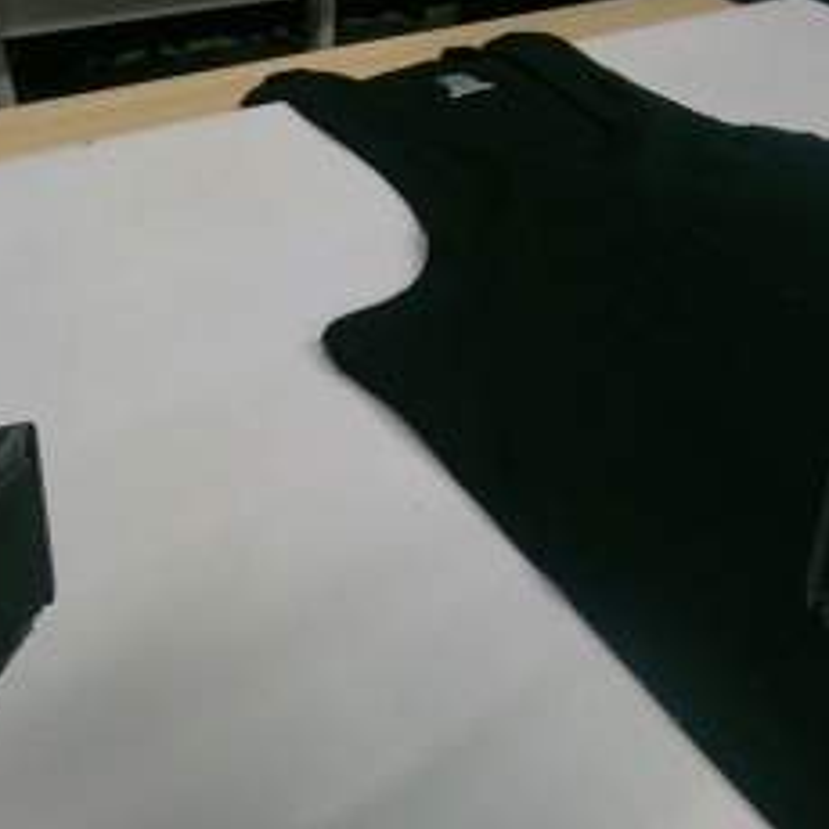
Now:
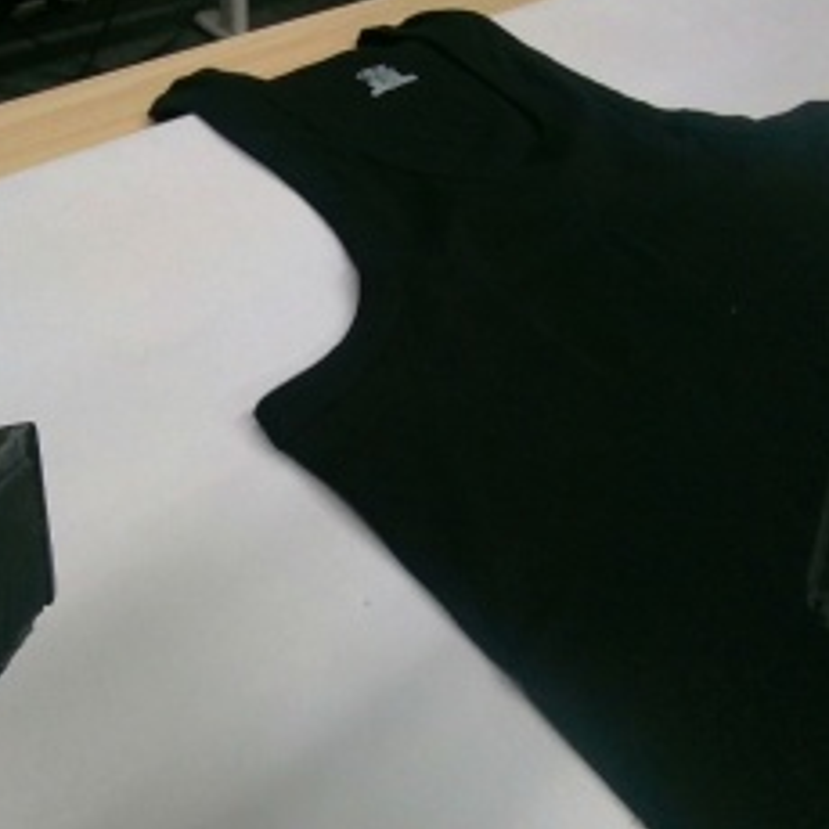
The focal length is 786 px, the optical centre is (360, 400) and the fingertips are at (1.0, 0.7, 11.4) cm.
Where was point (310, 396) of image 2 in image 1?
[374, 328]
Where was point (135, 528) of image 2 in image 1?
[203, 424]
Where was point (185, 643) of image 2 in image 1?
[242, 524]
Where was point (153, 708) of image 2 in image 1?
[208, 574]
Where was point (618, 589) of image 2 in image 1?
[663, 518]
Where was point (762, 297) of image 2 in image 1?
[823, 286]
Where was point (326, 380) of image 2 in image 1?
[390, 317]
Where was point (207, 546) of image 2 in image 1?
[268, 445]
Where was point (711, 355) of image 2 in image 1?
[769, 329]
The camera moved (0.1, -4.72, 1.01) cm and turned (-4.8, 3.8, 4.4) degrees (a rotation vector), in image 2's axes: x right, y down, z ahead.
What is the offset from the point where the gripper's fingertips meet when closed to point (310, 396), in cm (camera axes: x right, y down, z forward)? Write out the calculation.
Same point in image 1: (374, 328)
Lens distortion: small
Without the rotation = (374, 328) rotated by (4.8, -3.8, -4.4) degrees = (314, 262)
Disparity in y = 262 − 396 = -134 px
Pixels from centre = 262 − 400 = -138 px
Depth = (focal length × move down − pixels from centre × move ahead) / disparity = (786 × (-4.72) − (-138) × 1.01) / (-134) = (-3709.92 − (-139.38)) / (-134) = -3570.54 / (-134) = 26.6 cm
Right of the camera = (x − centre x) × depth / focal length = (310 − 360) × 26.6 / 786 = -1.7 cm
Down from the camera = (y − centre y) × depth / focal length = (396 − 400) × 26.6 / 786 = -0.1 cm
From the fingertips = (right, down, depth) − fingertips = (-1.7, -0.1, 26.6) − (1.0, 0.7, 11.4) = (-2.7, -0.8, 15.2) cm
Between the fingers? no
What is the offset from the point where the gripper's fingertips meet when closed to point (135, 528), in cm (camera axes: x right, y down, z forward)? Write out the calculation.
Same point in image 1: (203, 424)
Lens distortion: small
Without the rotation = (203, 424) rotated by (4.8, -3.8, -4.4) degrees = (148, 372)
Disparity in y = 372 − 528 = -156 px
Pixels from centre = 372 − 400 = -28 px
Depth = (focal length × move down − pixels from centre × move ahead) / disparity = (786 × (-4.72) − (-28) × 1.01) / (-156) = (-3709.92 − (-28.28)) / (-156) = -3681.64 / (-156) = 23.6 cm
Right of the camera = (x − centre x) × depth / focal length = (135 − 360) × 23.6 / 786 = -6.8 cm
Down from the camera = (y − centre y) × depth / focal length = (528 − 400) × 23.6 / 786 = 3.8 cm
From the fingertips = (right, down, depth) − fingertips = (-6.8, 3.8, 23.6) − (1.0, 0.7, 11.4) = (-7.8, 3.1, 12.2) cm
Between the fingers? no
